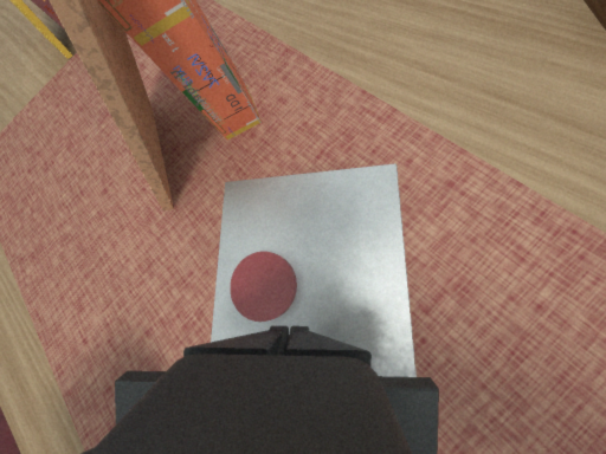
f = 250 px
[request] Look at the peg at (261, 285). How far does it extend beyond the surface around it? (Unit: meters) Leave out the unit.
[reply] 0.007
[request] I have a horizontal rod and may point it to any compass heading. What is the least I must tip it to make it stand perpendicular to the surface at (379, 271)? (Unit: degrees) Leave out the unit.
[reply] 90
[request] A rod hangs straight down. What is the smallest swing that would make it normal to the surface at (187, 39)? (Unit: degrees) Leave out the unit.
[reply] 90
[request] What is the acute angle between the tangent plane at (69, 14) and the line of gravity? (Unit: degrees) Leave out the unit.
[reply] 0
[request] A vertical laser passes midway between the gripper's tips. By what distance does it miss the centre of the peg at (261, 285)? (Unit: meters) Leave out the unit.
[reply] 0.037
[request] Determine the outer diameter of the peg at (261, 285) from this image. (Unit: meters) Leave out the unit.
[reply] 0.045
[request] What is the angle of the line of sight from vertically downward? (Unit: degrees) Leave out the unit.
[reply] 20
